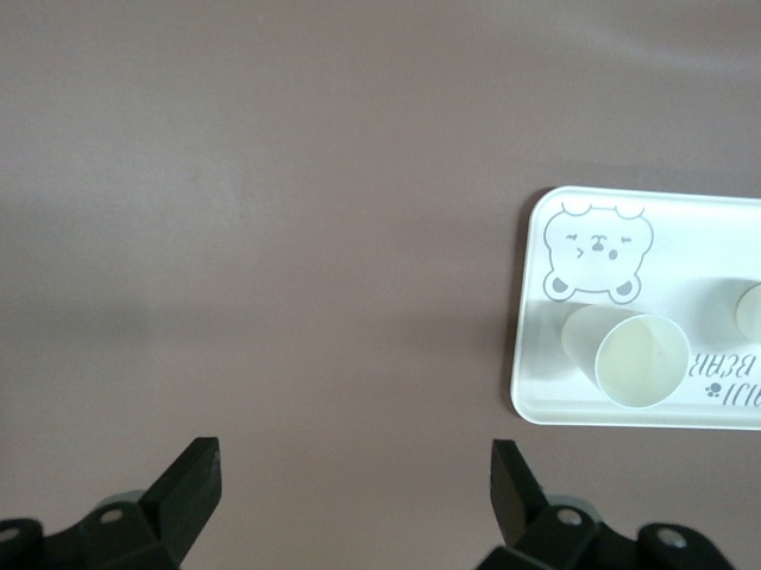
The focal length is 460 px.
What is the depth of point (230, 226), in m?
0.400
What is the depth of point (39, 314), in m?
0.404
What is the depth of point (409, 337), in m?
0.426
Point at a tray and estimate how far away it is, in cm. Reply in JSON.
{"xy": [678, 258], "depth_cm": 42.5}
